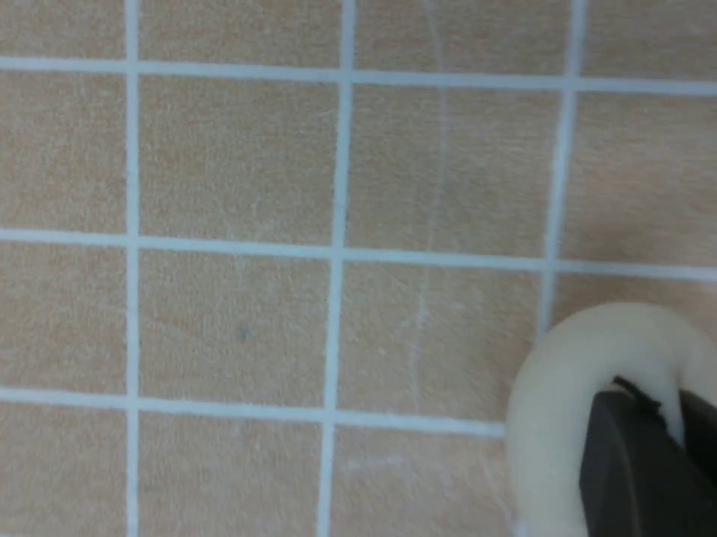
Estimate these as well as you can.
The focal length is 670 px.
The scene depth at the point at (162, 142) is 158 millimeters.
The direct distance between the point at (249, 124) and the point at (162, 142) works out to 21 millimeters.
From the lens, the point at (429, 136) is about 150 millimeters away.
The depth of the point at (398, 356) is 158 millimeters.
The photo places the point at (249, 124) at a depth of 155 millimeters.
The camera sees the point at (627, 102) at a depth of 143 millimeters.
